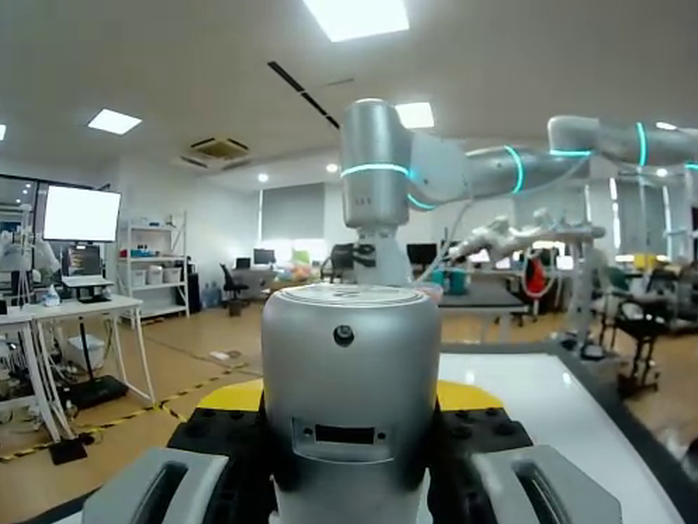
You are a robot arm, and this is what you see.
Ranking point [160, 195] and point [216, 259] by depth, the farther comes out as point [216, 259].
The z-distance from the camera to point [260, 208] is 614cm.
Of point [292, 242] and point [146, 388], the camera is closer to point [146, 388].
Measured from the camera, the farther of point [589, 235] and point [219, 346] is point [219, 346].
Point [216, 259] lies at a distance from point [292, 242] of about 159cm.
